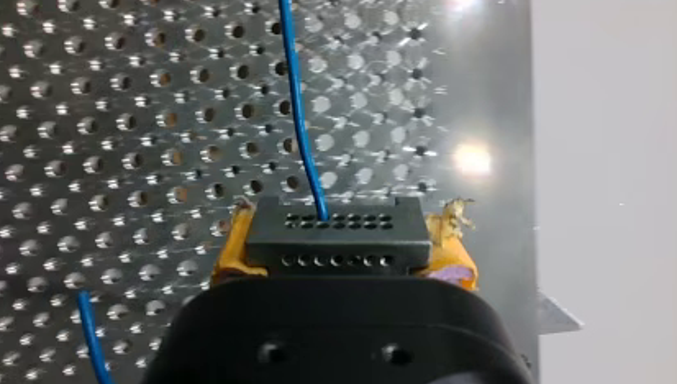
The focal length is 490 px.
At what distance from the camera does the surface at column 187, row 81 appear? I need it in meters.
0.258 m.
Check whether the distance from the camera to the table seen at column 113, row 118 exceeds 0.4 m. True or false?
False
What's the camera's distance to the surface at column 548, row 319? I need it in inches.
About 12.1 in from the camera.
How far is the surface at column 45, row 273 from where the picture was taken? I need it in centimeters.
26.6 cm, roughly.
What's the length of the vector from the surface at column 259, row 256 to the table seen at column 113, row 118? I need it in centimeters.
I get 18.3 cm.
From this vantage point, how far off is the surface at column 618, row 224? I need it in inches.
Around 11.8 in.
